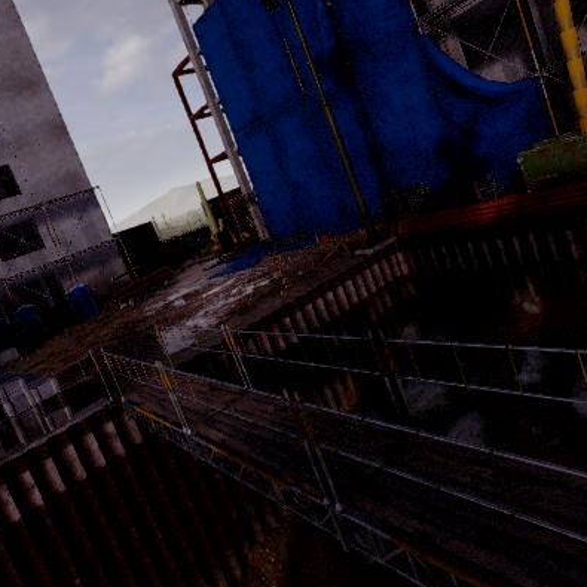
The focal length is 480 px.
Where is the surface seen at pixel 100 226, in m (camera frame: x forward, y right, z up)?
(34.53, -14.55, 5.07)

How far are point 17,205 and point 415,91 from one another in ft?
87.6

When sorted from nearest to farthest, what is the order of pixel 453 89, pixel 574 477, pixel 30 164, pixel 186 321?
1. pixel 574 477
2. pixel 186 321
3. pixel 453 89
4. pixel 30 164

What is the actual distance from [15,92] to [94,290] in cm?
1497

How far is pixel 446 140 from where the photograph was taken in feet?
70.1

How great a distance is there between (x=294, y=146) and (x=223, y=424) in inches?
914

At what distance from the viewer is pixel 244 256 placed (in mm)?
32804

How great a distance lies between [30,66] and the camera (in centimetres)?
3178

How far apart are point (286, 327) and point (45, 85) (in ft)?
96.9

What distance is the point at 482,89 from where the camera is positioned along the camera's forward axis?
18.7m

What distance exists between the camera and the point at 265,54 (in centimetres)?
2716

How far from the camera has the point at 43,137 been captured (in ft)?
106

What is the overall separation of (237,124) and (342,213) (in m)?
10.4

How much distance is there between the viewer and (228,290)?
71.2ft

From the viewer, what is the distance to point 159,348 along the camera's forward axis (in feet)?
51.1

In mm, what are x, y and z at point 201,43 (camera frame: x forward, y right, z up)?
(31075, -6391, 17251)

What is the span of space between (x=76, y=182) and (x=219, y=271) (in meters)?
13.6

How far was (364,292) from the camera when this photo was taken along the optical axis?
1726cm

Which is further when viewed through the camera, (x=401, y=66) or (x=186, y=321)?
(x=401, y=66)

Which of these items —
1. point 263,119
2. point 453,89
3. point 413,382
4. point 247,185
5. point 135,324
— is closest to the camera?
point 413,382

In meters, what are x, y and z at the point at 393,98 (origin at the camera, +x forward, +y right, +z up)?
(22.38, 4.73, 9.38)

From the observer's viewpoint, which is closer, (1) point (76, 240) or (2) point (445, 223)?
(2) point (445, 223)

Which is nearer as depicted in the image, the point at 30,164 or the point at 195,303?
the point at 195,303
